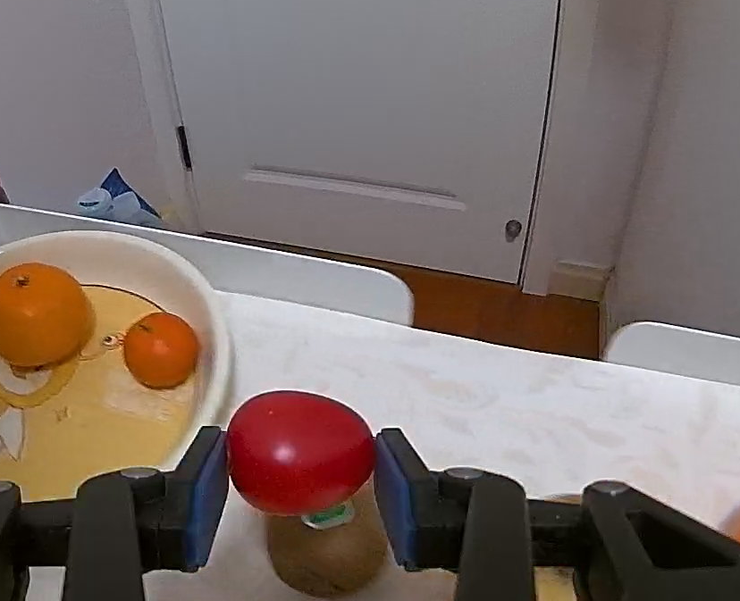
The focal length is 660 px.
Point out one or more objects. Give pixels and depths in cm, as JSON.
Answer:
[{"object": "worktop", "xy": [511, 398], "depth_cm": 32.2}, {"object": "tomato", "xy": [301, 452], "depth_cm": 12.8}]

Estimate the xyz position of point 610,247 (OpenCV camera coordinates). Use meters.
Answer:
(0.511, -0.108, 1.344)

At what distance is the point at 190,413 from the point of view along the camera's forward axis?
0.999 ft

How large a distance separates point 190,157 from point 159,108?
0.142 metres

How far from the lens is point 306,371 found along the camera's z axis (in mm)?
336

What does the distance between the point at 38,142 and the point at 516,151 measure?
882 millimetres

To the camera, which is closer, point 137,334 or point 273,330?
point 137,334

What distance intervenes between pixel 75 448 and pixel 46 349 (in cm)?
5.5

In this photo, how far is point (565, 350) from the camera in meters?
1.356

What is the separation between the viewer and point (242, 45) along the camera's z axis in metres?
1.228

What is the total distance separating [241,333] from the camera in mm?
352

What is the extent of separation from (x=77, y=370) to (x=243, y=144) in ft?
3.743

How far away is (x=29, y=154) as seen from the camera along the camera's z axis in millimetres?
1023

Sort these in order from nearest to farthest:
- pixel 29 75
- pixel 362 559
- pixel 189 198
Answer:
1. pixel 362 559
2. pixel 29 75
3. pixel 189 198

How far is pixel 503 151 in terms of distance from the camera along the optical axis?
124.9cm

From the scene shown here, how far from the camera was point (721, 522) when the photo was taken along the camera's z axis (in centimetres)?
26.9

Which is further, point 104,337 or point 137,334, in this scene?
point 104,337

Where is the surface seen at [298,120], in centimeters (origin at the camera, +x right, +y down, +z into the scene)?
(-14.1, -36.9, 132.3)
